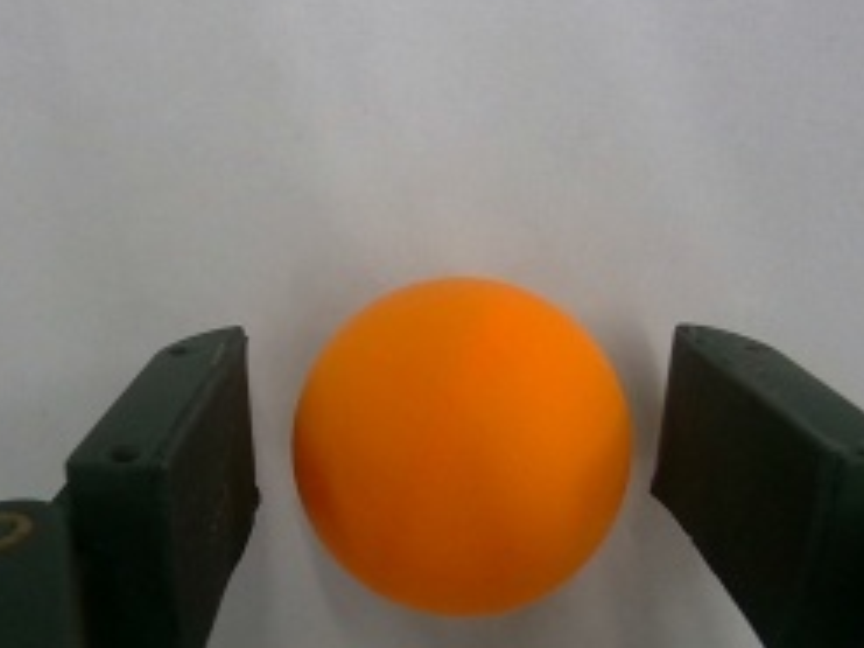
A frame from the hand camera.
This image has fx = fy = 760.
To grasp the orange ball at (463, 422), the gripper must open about 35mm.
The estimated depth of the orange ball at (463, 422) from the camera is 81mm.
